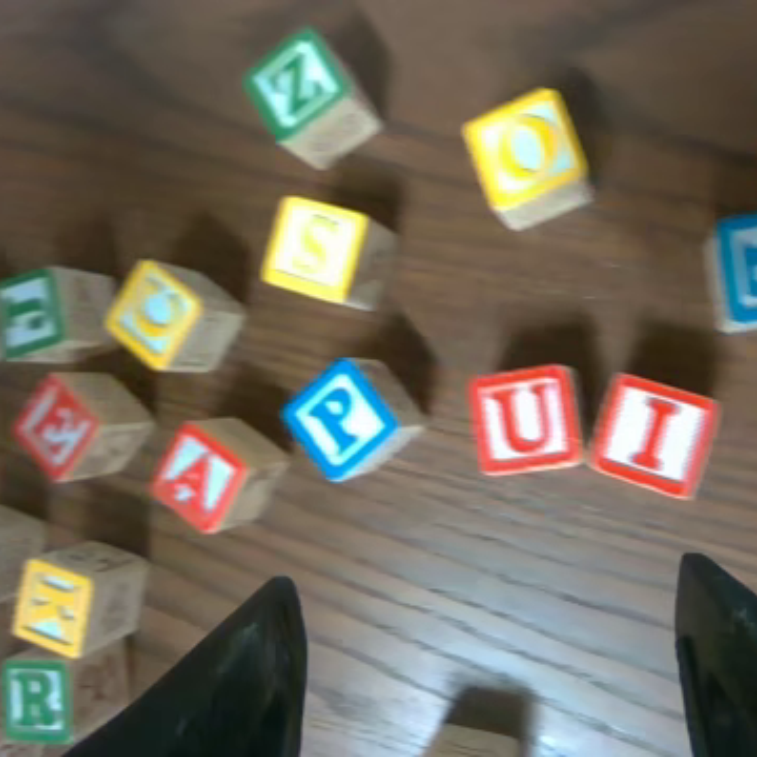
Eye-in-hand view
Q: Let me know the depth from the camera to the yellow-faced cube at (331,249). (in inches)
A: roughly 9 inches
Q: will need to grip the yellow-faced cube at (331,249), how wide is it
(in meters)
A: roughly 0.04 meters
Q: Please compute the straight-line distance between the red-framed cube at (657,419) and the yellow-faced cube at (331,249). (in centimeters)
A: roughly 12 centimeters
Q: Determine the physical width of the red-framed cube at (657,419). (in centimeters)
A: roughly 3 centimeters
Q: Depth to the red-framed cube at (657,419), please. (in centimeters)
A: roughly 20 centimeters
